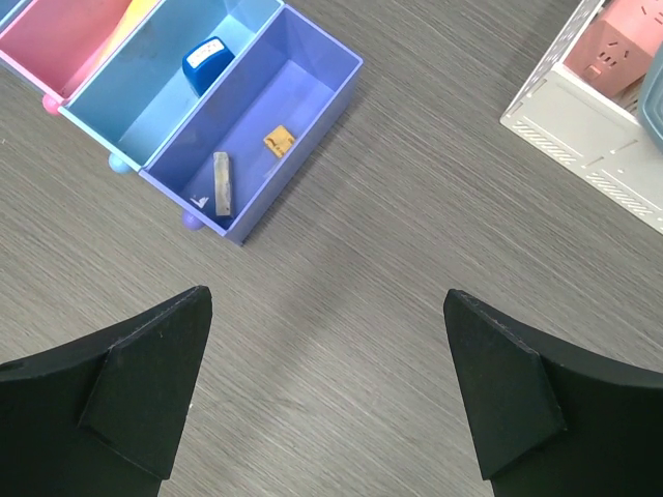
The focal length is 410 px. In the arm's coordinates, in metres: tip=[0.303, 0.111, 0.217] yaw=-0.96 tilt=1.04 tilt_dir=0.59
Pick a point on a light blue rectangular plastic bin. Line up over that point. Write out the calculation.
Light blue rectangular plastic bin: at (139, 98)
Spot straight below the gripper: (320, 307)
Gap right in the picture: about -0.158 m
Gap up in the picture: about 0.174 m
Picture right, in the arm's axes = (cos(yaw), sin(yaw)) = (cos(-0.96), sin(-0.96)) = (0.574, -0.819)
Picture up, in the arm's axes = (-sin(yaw), cos(yaw)) = (0.819, 0.574)
Move = gap right * picture right + gap up * picture up = -0.158 * (0.574, -0.819) + 0.174 * (0.819, 0.574) = (0.052, 0.229) m
Target = tip + move = (0.303, 0.111) + (0.052, 0.229) = (0.355, 0.340) m
Distance to move = sqrt(0.052^2 + 0.229^2) = 0.235 m
Lined up to begin with (within 0.02 m)? 0.235 >= 0.02, so no
